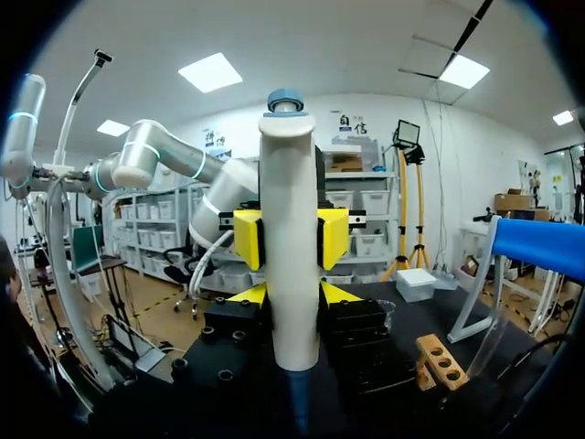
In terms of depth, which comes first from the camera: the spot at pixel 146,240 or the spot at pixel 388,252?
spot at pixel 388,252
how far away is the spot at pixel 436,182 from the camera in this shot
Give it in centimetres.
205
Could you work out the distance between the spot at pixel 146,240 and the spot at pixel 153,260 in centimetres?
33
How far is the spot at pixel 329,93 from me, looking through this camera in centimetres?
229
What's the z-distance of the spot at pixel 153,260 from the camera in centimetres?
228
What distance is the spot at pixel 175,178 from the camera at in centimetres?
211
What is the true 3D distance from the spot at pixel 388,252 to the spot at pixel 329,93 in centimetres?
219
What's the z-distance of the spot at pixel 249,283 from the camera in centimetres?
202
